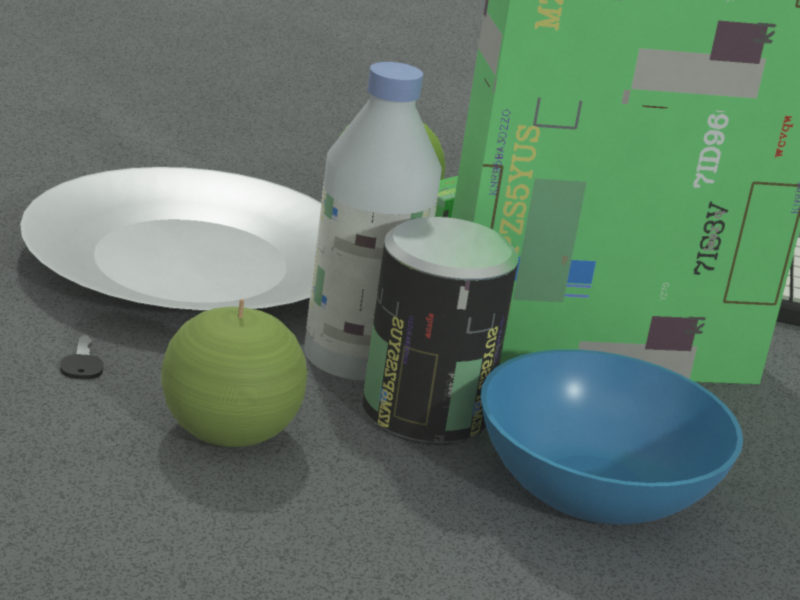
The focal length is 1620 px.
### How far into the scene is the can at (437, 328), counting from the camera, in cm?
86.9 cm.

### What's the camera-distance offset of the plate at (178, 237) beyond the bottle at (361, 213), in cm?
18.2 cm.

### how about the bowl at (608, 434), is it farther than 61 cm from the camera
(yes/no)
Yes.

### Which is farther from the spot the photo was taken from, point (168, 55) or point (220, 289)?
Point (168, 55).

### What depth does the camera see point (301, 208) at, in cm?
113.0 cm.

### Looking from the camera, how much further away is point (288, 139) than point (39, 298), in cm?
29.8 cm.

